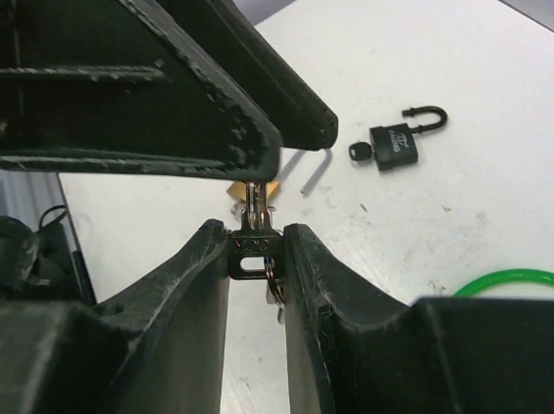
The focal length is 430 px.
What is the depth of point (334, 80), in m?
0.62
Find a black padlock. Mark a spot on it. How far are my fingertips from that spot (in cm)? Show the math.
Where the fingertips would meet: at (256, 230), depth ≈ 14.9 cm
Black padlock: at (393, 150), depth ≈ 51.3 cm
Forward = object depth - fingertip depth = 51.3 - 14.9 = 36.4 cm
Right of the fingertips ≈ 15.8 cm
Down from the fingertips ≈ -5.2 cm
Total distance = √(forward² + right² + down²) = √(36.4² + 15.8² + (-5.2)²) = 40.0 cm
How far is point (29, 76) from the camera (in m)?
0.11
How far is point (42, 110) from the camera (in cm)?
11.0
